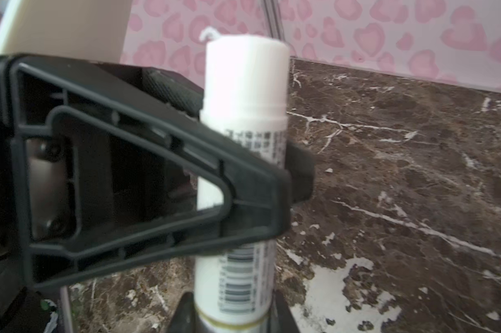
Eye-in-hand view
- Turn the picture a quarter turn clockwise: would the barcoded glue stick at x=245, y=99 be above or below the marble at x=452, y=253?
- Above
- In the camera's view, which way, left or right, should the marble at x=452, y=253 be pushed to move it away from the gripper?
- Right
